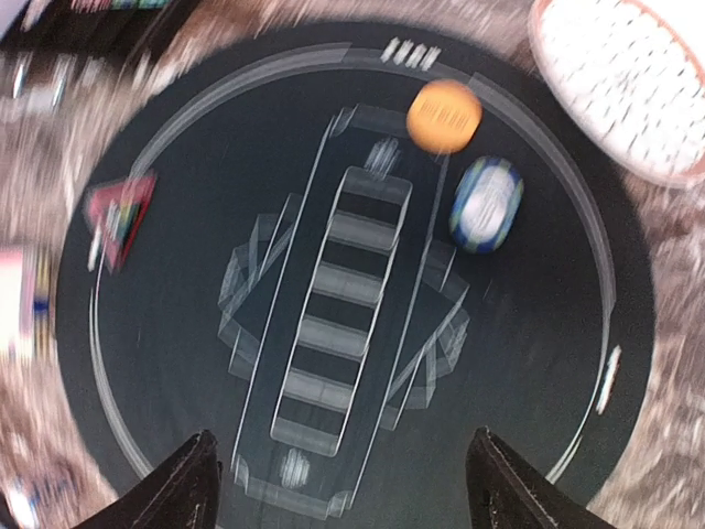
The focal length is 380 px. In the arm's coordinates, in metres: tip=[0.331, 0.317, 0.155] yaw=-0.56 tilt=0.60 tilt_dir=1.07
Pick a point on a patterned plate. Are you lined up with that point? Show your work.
Patterned plate: pixel (628, 77)
Going straight down, the gripper lands at: (354, 380)
Offset right in the image ≈ 0.249 m
Offset up in the image ≈ 0.237 m
Image right, in the arm's axes = (cos(yaw), sin(yaw)) = (cos(-0.56), sin(-0.56)) = (0.847, -0.531)
Image up, in the arm's axes = (-sin(yaw), cos(yaw)) = (0.531, 0.847)
Move = offset right * image right + offset up * image up = 0.249 * (0.847, -0.531) + 0.237 * (0.531, 0.847) = (0.337, 0.069) m
New position = tip + move = (0.331, 0.317) + (0.337, 0.069) = (0.668, 0.386) m
Distance to move = sqrt(0.337^2 + 0.069^2) = 0.344 m
Lined up (within 0.02 m)? 0.344 >= 0.02, so no
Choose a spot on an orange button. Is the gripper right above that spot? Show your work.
Orange button: pixel (443, 116)
Going straight down, the gripper lands at: (354, 380)
Offset right in the image ≈ 0.065 m
Offset up in the image ≈ 0.180 m
Image right, in the arm's axes = (cos(yaw), sin(yaw)) = (cos(-0.56), sin(-0.56)) = (0.847, -0.531)
Image up, in the arm's axes = (-sin(yaw), cos(yaw)) = (0.531, 0.847)
Move = offset right * image right + offset up * image up = 0.065 * (0.847, -0.531) + 0.180 * (0.531, 0.847) = (0.151, 0.118) m
New position = tip + move = (0.331, 0.317) + (0.151, 0.118) = (0.482, 0.435) m
Distance to move = sqrt(0.151^2 + 0.118^2) = 0.192 m
Lined up (within 0.02 m)? 0.192 >= 0.02, so no
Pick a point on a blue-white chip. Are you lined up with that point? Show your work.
Blue-white chip: pixel (485, 203)
Going straight down, the gripper lands at: (354, 380)
Offset right in the image ≈ 0.083 m
Offset up in the image ≈ 0.109 m
Image right, in the arm's axes = (cos(yaw), sin(yaw)) = (cos(-0.56), sin(-0.56)) = (0.847, -0.531)
Image up, in the arm's axes = (-sin(yaw), cos(yaw)) = (0.531, 0.847)
Move = offset right * image right + offset up * image up = 0.083 * (0.847, -0.531) + 0.109 * (0.531, 0.847) = (0.128, 0.048) m
New position = tip + move = (0.331, 0.317) + (0.128, 0.048) = (0.459, 0.365) m
Distance to move = sqrt(0.128^2 + 0.048^2) = 0.137 m
Lined up (within 0.02 m)? 0.137 >= 0.02, so no
